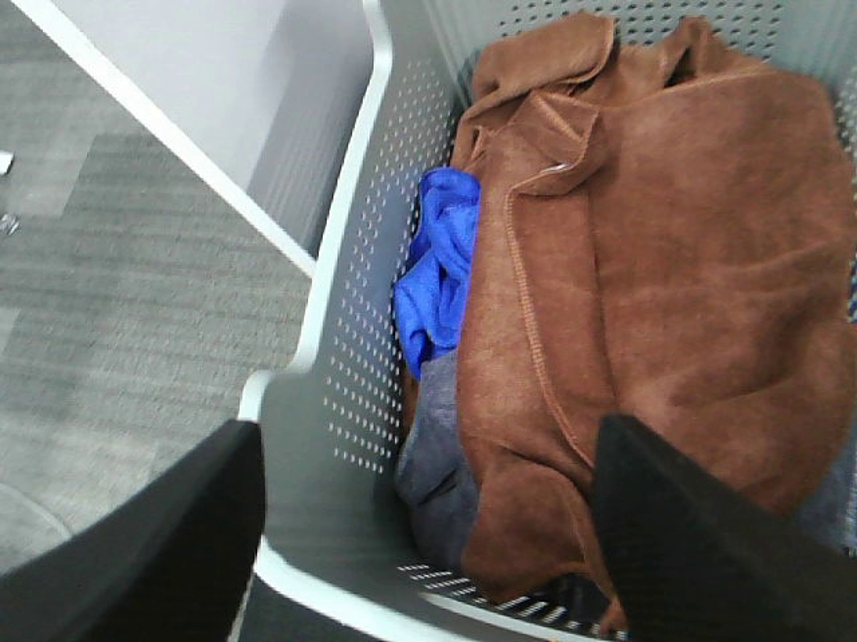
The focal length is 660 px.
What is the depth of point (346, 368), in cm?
34.8
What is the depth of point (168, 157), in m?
1.608
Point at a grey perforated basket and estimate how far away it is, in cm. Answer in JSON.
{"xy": [338, 554], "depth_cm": 29.5}
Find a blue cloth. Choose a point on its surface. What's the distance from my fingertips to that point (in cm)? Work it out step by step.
Where the fingertips would meet: pixel (425, 464), depth ≈ 12.1 cm
Blue cloth: pixel (430, 297), depth ≈ 39.7 cm
Ahead = object depth - fingertip depth = 39.7 - 12.1 = 27.6 cm
Right of the fingertips ≈ 0.3 cm
Down from the fingertips ≈ -2.8 cm
Straight-line distance = sqrt(ahead^2 + right^2 + down^2) = sqrt(27.6^2 + 0.3^2 + (-2.8)^2) = 27.7 cm
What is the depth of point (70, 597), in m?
0.066
